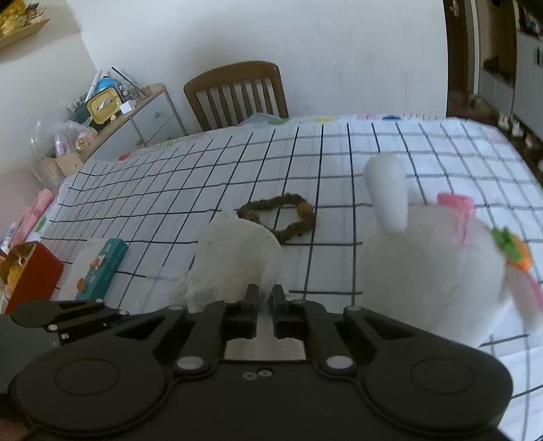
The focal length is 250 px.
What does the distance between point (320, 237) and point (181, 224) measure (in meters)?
0.16

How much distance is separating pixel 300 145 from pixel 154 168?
0.26 meters

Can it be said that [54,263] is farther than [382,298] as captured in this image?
Yes

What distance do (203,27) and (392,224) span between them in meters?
1.10

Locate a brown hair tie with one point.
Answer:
[277,219]

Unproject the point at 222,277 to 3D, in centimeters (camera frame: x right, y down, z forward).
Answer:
(-3.0, 3.1, 16.4)

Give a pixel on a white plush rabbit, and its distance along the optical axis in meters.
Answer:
(431, 265), 0.096 meters

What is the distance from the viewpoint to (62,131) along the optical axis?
611mm

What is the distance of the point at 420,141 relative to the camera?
28.0 cm

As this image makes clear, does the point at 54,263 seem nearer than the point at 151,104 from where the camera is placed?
Yes

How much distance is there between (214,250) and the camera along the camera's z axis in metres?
0.18

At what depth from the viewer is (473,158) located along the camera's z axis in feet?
0.77

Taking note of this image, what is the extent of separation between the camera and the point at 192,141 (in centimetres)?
44.3

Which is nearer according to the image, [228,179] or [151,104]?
[228,179]

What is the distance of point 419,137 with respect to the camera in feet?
0.94

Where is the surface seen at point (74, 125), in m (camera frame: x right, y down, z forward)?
(-0.687, -0.377, 0.647)

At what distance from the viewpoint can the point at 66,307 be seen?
0.14 meters

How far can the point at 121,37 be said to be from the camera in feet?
2.52

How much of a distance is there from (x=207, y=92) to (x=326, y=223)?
0.98 meters
